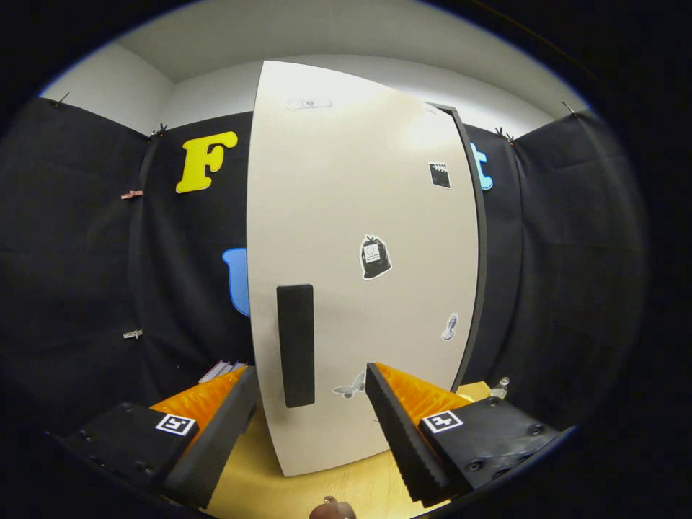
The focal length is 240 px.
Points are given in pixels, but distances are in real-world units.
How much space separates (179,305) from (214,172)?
0.663 meters

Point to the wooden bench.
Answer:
(314, 490)

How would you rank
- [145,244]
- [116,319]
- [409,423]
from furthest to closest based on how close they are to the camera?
1. [145,244]
2. [116,319]
3. [409,423]

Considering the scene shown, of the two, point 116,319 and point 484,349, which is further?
point 484,349

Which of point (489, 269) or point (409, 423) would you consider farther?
point (489, 269)

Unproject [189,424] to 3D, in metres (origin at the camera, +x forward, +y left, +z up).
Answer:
(0.058, 0.062, -0.080)

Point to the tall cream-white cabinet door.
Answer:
[364, 267]

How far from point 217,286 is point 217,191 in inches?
17.46

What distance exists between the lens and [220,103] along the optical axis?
0.804m

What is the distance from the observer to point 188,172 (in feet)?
2.590

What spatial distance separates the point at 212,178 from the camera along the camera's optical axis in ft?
2.641

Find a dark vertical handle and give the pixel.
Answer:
[295,344]

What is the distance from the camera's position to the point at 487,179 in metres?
0.898

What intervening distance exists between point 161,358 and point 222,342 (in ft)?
1.197

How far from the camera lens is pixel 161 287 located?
0.784 m

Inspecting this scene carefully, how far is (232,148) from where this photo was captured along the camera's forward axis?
806 mm

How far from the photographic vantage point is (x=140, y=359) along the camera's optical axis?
673 mm

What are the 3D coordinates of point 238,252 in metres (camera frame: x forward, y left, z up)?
(0.837, 0.406, 0.033)

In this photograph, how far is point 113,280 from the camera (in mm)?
630

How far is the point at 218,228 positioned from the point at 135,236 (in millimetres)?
451
